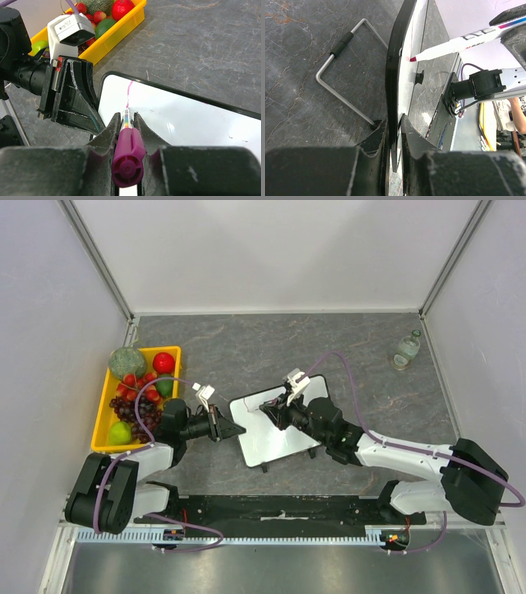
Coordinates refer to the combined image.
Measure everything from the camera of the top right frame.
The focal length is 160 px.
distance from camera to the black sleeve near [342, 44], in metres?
Approx. 0.222m.
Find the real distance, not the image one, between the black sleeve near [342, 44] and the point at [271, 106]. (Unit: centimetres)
Approx. 11.8cm.
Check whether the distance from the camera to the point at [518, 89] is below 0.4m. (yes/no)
No.
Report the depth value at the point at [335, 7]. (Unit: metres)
Approx. 0.233m.
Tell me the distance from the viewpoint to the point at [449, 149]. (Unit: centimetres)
Approx. 44.2cm.
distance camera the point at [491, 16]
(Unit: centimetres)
Approx. 62.6cm.
